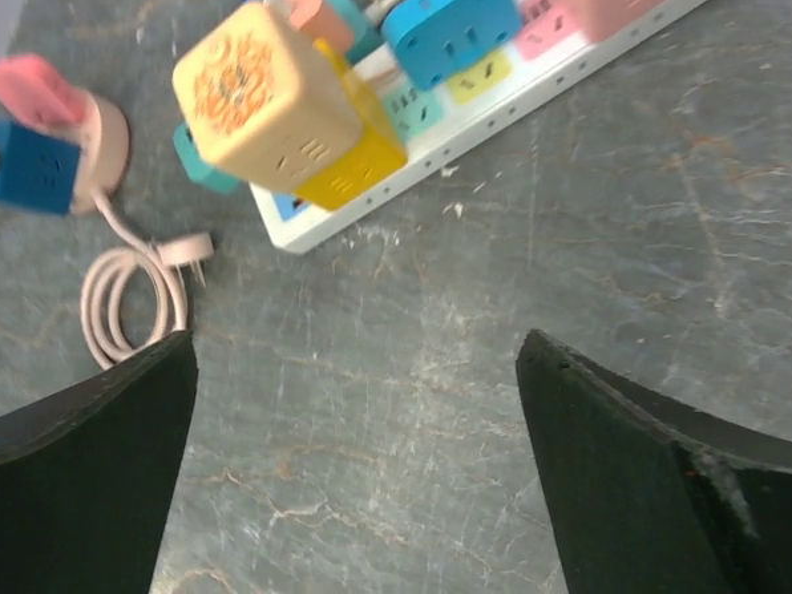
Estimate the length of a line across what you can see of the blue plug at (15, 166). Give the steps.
Real size: about 5.7 cm
Opposite edges: (10, 204), (22, 127)
Apparent size = sqrt((22 - 10)^2 + (204 - 127)^2) = 78 px
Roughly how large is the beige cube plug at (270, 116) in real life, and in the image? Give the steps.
Real size: about 7.5 cm
Opposite edges: (204, 38), (318, 172)
Apparent size = sqrt((318 - 204)^2 + (172 - 38)^2) = 176 px
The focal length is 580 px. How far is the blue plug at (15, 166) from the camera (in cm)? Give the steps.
Depth = focal length * real size / apparent size = 580 * 5.7 / 78 = 42.4 cm
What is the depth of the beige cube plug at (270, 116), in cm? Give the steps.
Depth = focal length * real size / apparent size = 580 * 7.5 / 176 = 24.7 cm
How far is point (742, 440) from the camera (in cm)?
7.9
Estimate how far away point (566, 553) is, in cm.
11.5
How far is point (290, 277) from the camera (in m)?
0.387
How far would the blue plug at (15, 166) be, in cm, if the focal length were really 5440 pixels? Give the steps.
Depth = focal length * real size / apparent size = 5440 * 5.7 / 78 = 397.5 cm
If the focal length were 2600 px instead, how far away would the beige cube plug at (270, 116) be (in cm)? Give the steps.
Depth = focal length * real size / apparent size = 2600 * 7.5 / 176 = 110.8 cm
